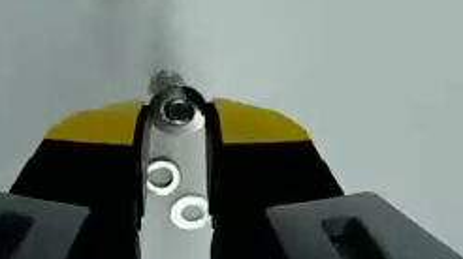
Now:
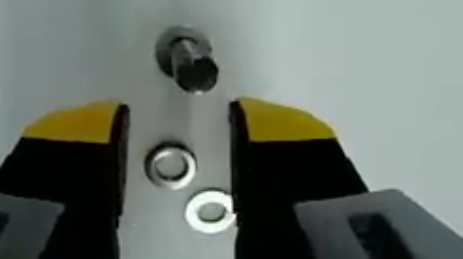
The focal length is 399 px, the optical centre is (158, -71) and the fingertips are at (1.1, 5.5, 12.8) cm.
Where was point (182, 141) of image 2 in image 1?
[168, 154]
